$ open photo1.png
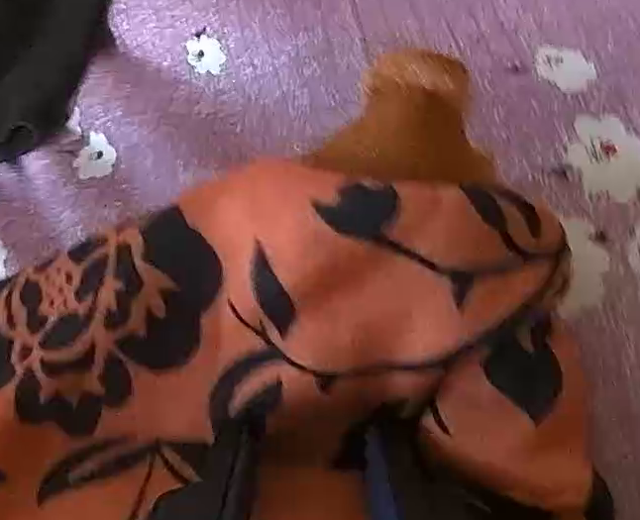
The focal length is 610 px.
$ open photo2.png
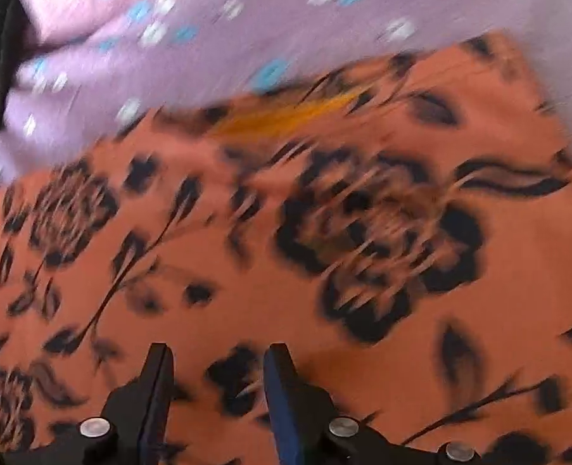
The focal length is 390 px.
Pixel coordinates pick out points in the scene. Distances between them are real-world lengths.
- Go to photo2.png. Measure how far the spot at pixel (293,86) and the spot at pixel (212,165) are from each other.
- ~7.0cm.
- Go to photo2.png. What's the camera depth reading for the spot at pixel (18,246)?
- ~20.7cm.
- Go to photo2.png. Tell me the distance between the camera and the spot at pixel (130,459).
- ~6.3cm.
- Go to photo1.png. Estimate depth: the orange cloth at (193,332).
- ~12.1cm.
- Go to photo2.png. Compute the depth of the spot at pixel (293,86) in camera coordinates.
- ~20.2cm.
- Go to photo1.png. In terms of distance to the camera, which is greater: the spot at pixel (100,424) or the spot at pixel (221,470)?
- The spot at pixel (100,424).
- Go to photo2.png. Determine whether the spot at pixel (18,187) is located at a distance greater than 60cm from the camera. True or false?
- False.
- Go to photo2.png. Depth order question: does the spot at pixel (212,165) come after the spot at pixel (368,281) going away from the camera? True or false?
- True.
